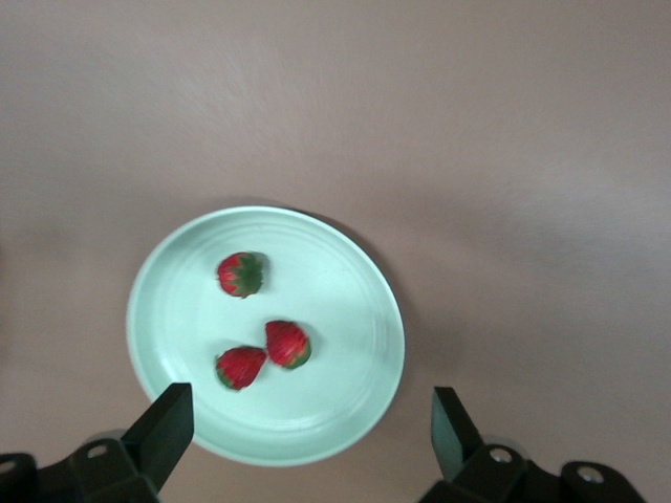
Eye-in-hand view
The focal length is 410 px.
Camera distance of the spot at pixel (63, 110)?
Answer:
28.5 centimeters
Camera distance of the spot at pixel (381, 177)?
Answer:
27.9 centimeters
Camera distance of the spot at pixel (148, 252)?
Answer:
30.6 centimeters
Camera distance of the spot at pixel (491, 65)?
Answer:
25.7 centimeters
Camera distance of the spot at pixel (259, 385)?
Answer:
31.6 centimeters
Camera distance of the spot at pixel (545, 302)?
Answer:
29.0 centimeters
